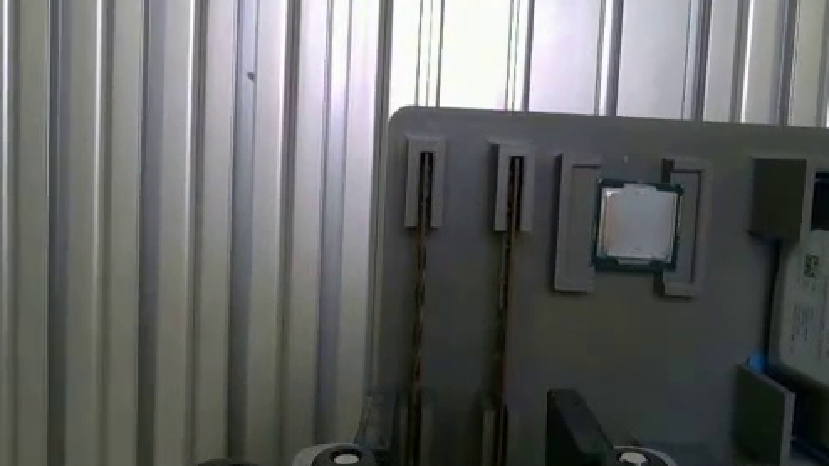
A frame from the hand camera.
How wide is the processor chip at (636,212) from the gripper's point of view?
0.034 m
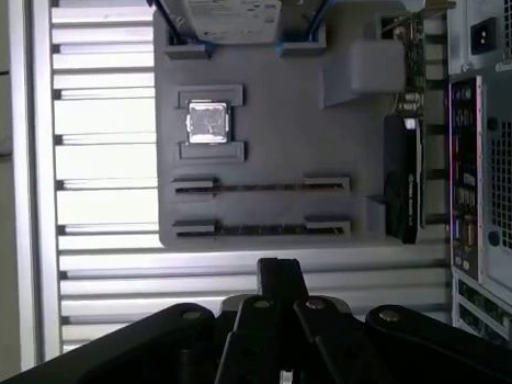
How wide is the silver processor chip at (207,116) from the gripper's point of view?
0.034 m
